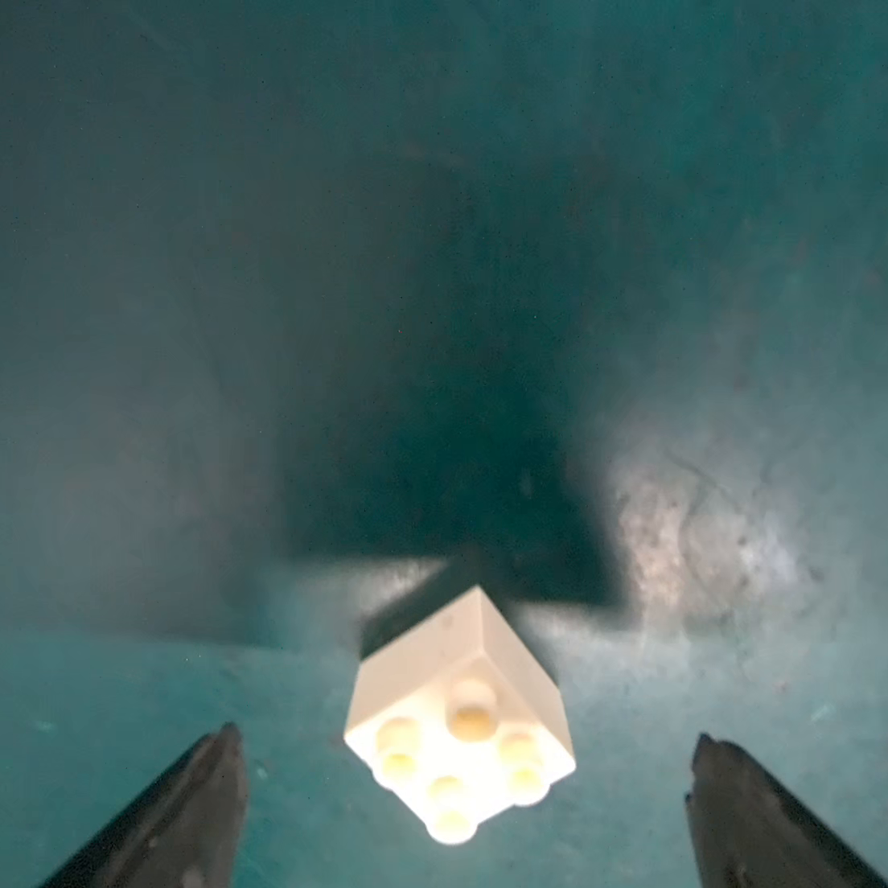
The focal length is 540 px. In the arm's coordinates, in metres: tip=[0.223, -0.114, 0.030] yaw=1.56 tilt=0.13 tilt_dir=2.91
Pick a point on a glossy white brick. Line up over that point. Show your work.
Glossy white brick: at (456, 709)
Spot straight below the gripper: (469, 760)
Gap right in the picture ≈ -0.002 m
Gap up in the picture ≈ 0.010 m
Picture right, in the arm's axes = (cos(yaw), sin(yaw)) = (cos(1.56), sin(1.56)) = (0.011, 1.000)
Picture up, in the arm's axes = (-sin(yaw), cos(yaw)) = (-1.000, 0.011)
Move = gap right * picture right + gap up * picture up = -0.002 * (0.011, 1.000) + 0.010 * (-1.000, 0.011) = (-0.010, -0.002) m
Goal = tip + move = (0.223, -0.114) + (-0.010, -0.002) = (0.213, -0.116) m
Length of the move = sqrt((-0.010)^2 + (-0.002)^2) = 0.010 m
Lined up before the move (within 0.02 m)? 0.010 < 0.02, so yes
